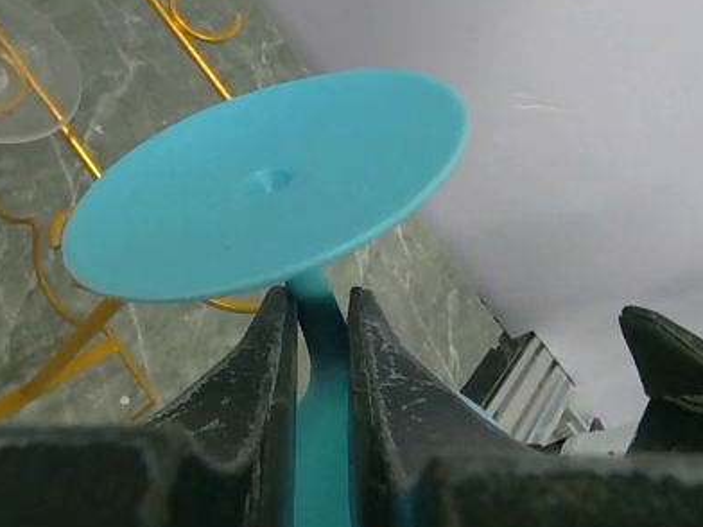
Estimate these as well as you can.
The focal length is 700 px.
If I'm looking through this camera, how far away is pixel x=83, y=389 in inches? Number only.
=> 21.8
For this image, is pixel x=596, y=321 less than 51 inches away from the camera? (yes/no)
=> Yes.
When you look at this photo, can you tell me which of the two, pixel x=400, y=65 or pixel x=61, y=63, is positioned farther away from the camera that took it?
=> pixel x=400, y=65
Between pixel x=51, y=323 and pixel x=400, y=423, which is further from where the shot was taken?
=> pixel x=51, y=323
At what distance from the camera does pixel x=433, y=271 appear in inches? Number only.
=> 35.3
